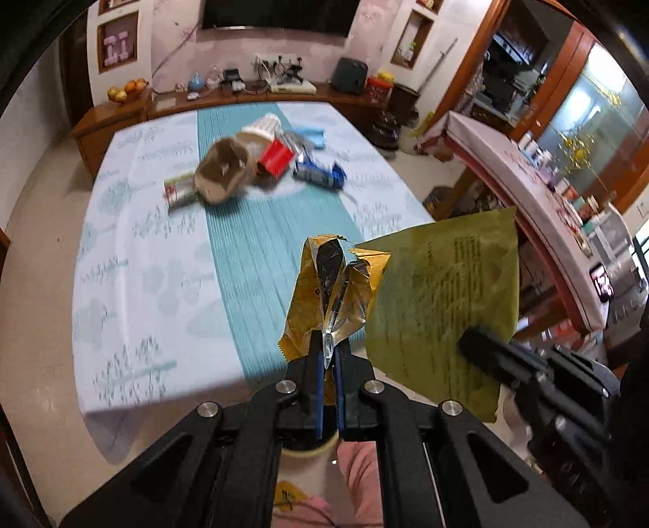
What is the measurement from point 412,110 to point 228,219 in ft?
7.226

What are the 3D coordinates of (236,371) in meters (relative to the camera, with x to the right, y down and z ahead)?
(-0.097, 0.106, 0.252)

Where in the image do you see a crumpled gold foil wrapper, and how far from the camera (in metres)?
[337, 284], 0.112 metres

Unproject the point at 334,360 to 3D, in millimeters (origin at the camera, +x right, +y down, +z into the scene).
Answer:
(5, 36, 101)

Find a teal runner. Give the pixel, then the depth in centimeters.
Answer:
(252,264), 32.4 centimeters

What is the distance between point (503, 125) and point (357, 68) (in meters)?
2.094

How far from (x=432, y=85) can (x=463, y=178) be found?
139.7 centimetres

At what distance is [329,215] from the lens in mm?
403

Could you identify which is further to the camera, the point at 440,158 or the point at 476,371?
the point at 440,158

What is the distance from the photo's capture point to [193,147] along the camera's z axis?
0.422 meters

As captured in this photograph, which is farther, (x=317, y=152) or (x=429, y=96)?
(x=429, y=96)

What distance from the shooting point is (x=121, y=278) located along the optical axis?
0.857ft

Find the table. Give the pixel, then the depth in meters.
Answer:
(134, 284), 0.263 meters

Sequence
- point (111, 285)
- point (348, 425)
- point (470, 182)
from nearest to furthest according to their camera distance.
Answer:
point (348, 425), point (111, 285), point (470, 182)

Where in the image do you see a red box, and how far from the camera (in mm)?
[276,156], 388 mm

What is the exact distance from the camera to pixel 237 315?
285 millimetres

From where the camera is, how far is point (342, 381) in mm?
85

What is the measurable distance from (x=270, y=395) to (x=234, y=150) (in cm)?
36.8

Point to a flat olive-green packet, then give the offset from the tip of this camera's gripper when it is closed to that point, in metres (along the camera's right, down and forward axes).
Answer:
[442, 301], offset (0.067, -0.020, -0.001)

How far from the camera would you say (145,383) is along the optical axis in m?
0.212

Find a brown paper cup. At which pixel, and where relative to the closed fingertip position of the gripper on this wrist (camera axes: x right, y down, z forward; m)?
(221, 171), offset (-0.165, -0.203, 0.226)

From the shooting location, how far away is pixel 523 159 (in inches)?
37.29

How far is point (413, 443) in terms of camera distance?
53mm
